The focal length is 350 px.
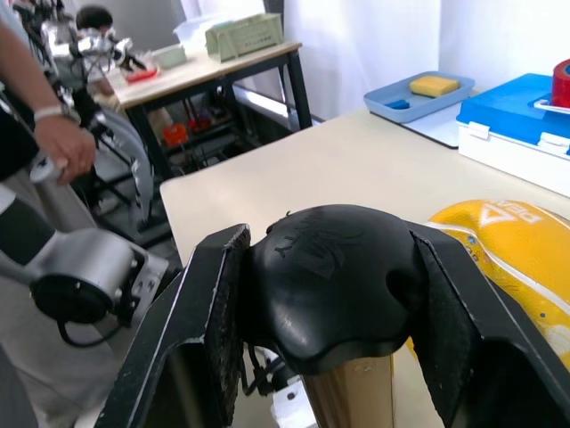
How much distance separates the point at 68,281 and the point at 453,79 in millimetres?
858

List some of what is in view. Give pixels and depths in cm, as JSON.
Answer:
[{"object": "black T-handle", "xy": [334, 285], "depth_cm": 6.7}]

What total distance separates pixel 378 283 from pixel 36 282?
0.327 metres

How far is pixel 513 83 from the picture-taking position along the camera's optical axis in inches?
23.28

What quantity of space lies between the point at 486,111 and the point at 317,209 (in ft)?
1.883

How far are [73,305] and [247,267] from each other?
287 millimetres

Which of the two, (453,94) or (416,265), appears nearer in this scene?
(416,265)

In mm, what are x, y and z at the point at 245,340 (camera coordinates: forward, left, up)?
(79, 9, -30)

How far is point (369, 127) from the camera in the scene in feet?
2.603

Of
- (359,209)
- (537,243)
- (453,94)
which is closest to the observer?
(359,209)

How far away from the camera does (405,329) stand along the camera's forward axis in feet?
0.215

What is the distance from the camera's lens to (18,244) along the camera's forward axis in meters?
0.299

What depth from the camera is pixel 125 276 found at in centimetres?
32.1

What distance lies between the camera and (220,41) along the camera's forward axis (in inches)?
55.63

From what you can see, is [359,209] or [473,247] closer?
[359,209]

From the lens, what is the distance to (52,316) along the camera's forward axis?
30.6 centimetres

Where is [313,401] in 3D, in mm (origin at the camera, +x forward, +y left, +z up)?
(96, -8, -53)

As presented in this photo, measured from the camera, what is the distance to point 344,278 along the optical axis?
6.8 cm
